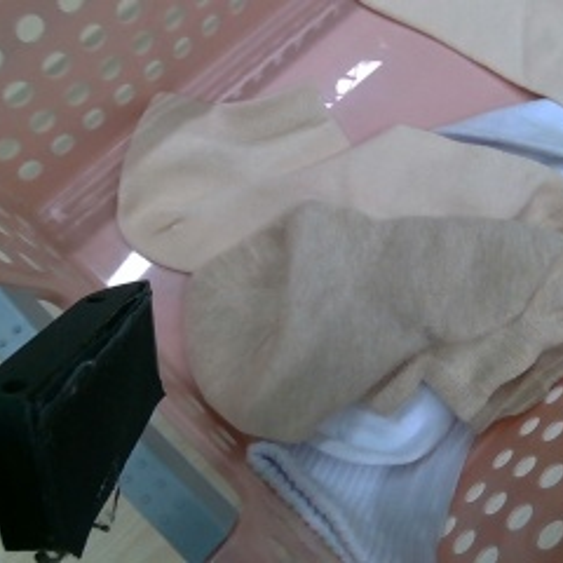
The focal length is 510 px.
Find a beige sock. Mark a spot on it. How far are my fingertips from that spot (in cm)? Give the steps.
Where the fingertips would meet: at (369, 315), depth: about 11.4 cm
Beige sock: at (216, 177), depth: about 20.8 cm
Forward = object depth - fingertip depth = 20.8 - 11.4 = 9.4 cm
Right of the fingertips: about -5.4 cm
Down from the fingertips: about -5.0 cm
Straight-line distance = sqrt(forward^2 + right^2 + down^2) = sqrt(9.4^2 + (-5.4)^2 + (-5.0)^2) = 11.9 cm
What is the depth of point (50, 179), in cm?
19.6
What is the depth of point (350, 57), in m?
0.232
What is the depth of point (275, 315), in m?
0.183
